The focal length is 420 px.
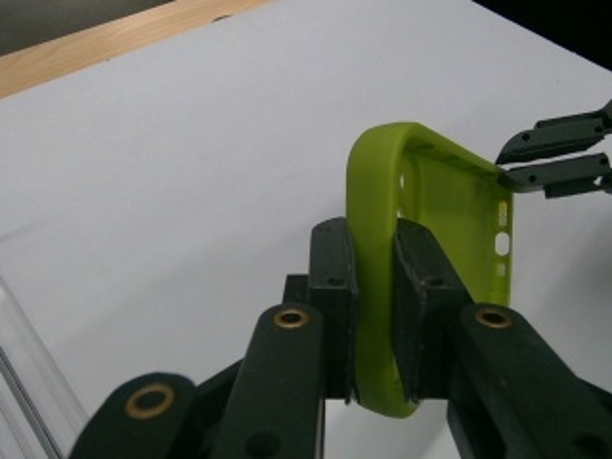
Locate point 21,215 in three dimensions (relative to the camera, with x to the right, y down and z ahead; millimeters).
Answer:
(-193, -10, 289)

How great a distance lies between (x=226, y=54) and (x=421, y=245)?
37.1 centimetres

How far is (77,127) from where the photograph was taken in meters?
0.338

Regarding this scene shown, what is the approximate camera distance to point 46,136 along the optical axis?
1.086 feet

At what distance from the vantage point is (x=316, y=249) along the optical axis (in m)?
0.094

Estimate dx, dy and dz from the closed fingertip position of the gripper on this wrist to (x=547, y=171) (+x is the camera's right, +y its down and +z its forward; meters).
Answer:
(0.089, -0.032, 0.063)

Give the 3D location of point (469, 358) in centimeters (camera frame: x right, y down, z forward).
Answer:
(2.6, 2.1, 6.5)

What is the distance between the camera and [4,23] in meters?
1.482

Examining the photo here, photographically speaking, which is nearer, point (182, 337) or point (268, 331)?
point (268, 331)

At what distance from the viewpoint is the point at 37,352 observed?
236mm

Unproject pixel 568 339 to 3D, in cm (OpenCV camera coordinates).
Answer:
(17.0, 7.1, 25.9)

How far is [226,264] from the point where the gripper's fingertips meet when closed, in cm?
17.7

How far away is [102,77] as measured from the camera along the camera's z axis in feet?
1.228

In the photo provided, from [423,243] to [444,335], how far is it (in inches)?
0.94

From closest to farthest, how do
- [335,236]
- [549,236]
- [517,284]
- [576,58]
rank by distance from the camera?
[335,236], [517,284], [549,236], [576,58]

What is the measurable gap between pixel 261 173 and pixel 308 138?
0.055m

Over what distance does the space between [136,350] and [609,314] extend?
0.997 feet

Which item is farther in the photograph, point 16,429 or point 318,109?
point 318,109

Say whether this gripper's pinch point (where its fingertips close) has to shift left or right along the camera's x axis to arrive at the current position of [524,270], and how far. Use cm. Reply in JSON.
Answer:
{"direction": "right", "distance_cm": 13.9}

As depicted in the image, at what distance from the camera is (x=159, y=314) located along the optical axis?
0.833 feet

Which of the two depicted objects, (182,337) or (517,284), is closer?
(182,337)

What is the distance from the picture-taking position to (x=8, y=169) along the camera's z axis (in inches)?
12.22

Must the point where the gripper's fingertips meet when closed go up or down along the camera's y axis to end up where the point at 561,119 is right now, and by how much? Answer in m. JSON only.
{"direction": "up", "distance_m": 0.054}

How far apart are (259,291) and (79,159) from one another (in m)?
0.178

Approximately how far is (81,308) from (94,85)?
0.214m

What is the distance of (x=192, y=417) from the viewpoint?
0.057 m

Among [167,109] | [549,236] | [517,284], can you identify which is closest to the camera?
[517,284]
